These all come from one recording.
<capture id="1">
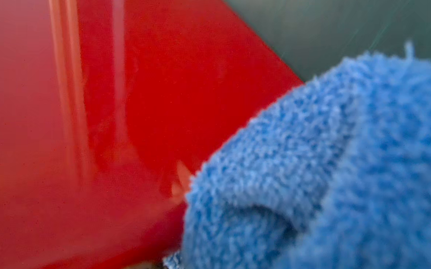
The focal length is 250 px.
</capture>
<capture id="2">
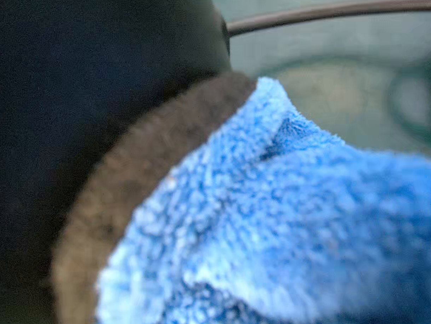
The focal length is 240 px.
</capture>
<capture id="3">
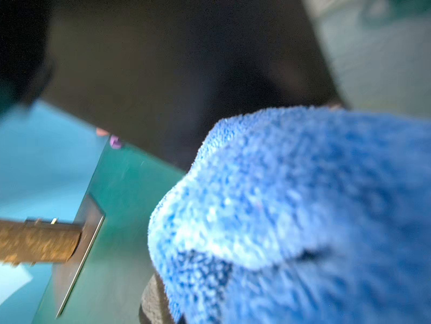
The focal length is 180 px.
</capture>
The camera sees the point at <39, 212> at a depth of 17.2 inches.
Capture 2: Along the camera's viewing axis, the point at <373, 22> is 5.5 inches out.
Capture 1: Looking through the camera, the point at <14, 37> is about 3.8 inches away.
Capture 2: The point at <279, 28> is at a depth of 5.8 inches.
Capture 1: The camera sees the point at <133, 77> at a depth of 3.9 inches.
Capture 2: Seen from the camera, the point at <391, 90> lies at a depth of 5.2 inches.
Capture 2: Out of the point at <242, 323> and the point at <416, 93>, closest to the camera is the point at <242, 323>.
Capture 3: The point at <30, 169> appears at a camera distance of 17.1 inches.
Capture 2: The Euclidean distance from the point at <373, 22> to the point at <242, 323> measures 6.4 inches.
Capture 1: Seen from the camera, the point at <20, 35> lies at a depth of 3.9 inches.
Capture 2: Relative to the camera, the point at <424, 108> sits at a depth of 5.1 inches.
